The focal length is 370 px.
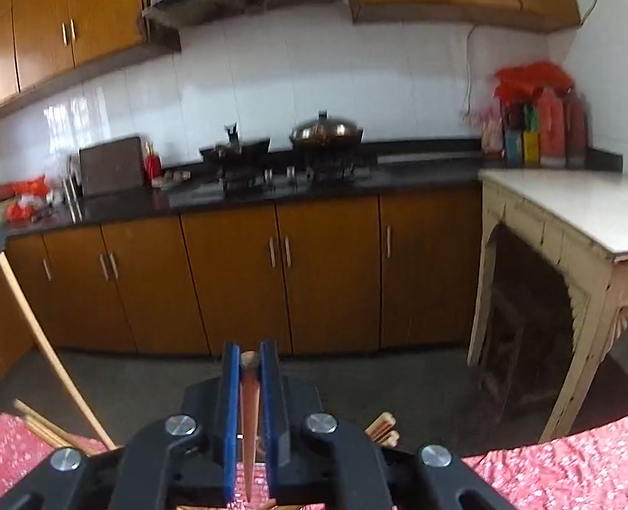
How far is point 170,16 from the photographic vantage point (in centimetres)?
129.3

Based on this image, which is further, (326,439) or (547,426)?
(547,426)

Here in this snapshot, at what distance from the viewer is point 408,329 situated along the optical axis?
4.888 feet

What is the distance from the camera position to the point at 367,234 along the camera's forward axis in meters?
1.34

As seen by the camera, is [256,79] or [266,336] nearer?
[266,336]

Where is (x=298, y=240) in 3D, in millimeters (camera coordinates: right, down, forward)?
(-55, -52, 1355)

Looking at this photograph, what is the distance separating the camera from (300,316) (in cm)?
147.8

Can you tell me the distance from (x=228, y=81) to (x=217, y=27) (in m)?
0.30

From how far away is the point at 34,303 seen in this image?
1517mm

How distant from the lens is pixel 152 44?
1325 millimetres

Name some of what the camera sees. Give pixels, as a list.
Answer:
- darker reddish-brown chopstick [249,429]
- red floral tablecloth [582,501]

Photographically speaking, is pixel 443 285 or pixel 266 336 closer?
pixel 443 285

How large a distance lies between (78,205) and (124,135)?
0.46m

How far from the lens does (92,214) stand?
4.695 feet

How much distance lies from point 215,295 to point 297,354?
1.415 feet

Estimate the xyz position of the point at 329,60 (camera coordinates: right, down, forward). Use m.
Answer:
(0.103, -0.925, 1.606)

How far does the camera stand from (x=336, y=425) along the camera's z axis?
7.9cm

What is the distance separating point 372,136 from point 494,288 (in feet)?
3.11
